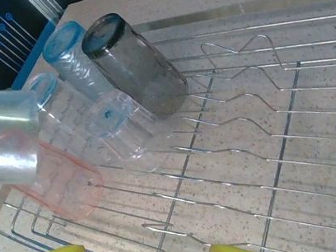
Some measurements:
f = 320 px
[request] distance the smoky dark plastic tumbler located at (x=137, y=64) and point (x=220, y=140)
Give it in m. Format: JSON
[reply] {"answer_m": 0.143}
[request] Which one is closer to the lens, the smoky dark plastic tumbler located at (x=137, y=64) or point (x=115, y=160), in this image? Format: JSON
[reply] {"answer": "smoky dark plastic tumbler located at (x=137, y=64)"}
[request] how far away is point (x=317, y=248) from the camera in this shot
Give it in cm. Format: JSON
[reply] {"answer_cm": 30.8}
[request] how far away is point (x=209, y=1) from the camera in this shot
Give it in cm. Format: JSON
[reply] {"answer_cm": 58.2}
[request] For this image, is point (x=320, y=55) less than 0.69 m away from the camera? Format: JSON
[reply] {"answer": true}
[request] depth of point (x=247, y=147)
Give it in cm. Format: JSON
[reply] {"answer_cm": 39.9}
